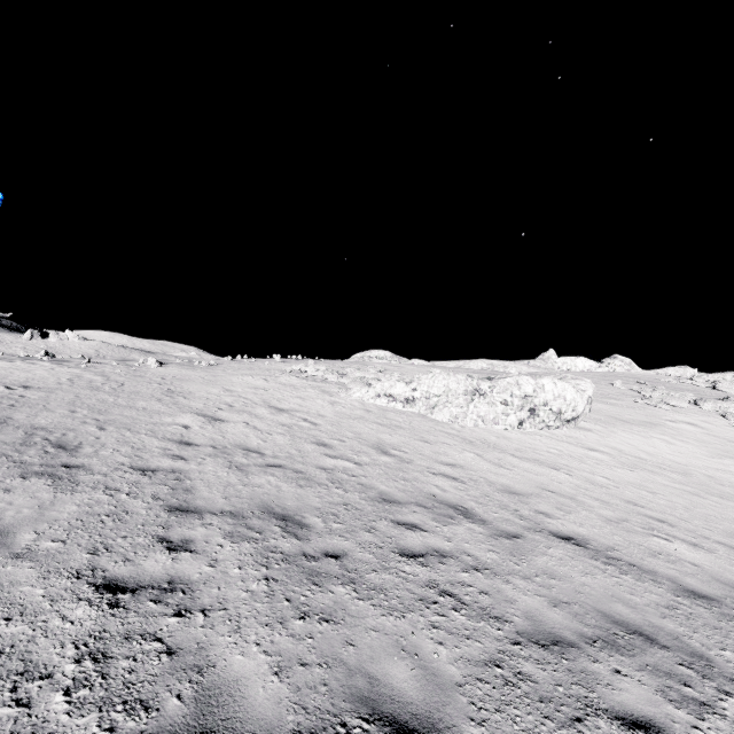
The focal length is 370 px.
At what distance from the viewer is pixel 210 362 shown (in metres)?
25.7

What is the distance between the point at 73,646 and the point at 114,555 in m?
1.54

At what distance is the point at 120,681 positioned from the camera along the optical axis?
3.10 metres

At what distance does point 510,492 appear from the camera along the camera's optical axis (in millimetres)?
10234

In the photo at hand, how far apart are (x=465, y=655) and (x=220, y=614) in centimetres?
275

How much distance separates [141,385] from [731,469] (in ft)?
86.0

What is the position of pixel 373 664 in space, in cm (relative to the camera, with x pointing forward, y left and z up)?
(373, -6, -302)

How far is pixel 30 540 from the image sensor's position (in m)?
4.81

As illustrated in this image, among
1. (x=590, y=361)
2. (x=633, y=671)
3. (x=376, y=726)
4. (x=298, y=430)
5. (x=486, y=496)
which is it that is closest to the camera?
(x=376, y=726)

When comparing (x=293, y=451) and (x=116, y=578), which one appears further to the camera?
(x=293, y=451)

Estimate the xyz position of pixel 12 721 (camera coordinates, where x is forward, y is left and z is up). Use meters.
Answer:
(2.66, 2.57, -2.57)

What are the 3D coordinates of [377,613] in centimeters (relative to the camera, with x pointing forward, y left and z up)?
(454, -13, -304)

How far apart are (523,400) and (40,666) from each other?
17.4 meters

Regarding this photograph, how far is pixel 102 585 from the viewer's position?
13.8 feet

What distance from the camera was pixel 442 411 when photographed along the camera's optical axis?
17.4 m

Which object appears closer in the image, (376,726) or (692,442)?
(376,726)

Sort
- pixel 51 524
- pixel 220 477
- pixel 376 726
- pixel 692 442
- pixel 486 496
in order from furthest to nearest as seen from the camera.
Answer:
pixel 692 442 → pixel 486 496 → pixel 220 477 → pixel 51 524 → pixel 376 726

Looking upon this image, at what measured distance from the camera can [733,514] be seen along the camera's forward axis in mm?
11547

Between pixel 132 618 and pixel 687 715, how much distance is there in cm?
587

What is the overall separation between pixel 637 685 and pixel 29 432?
12.4 meters

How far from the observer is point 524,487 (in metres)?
10.8

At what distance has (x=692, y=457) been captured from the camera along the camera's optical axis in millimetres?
16828
